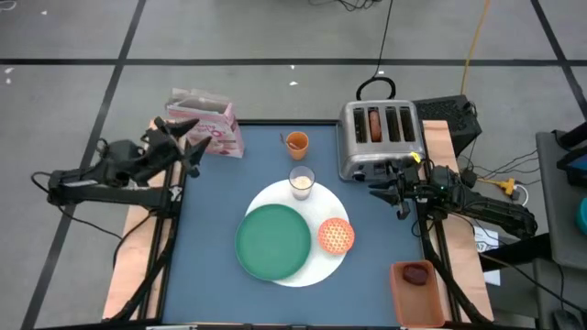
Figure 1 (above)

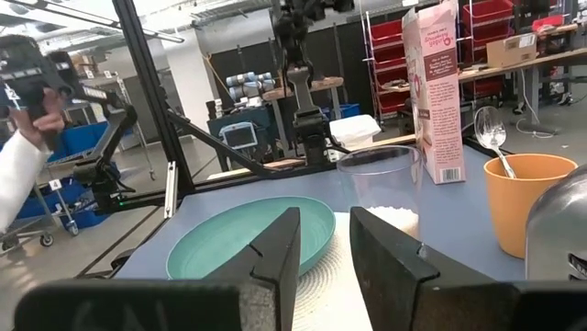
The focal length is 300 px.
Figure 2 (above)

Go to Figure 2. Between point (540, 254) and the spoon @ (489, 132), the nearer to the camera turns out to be point (540, 254).
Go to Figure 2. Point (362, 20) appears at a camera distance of 407.0 cm.
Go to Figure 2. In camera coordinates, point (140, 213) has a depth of 338.2 cm.
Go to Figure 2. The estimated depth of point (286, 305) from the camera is 6.9 cm.
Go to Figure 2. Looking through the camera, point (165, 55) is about 541.0 cm away.
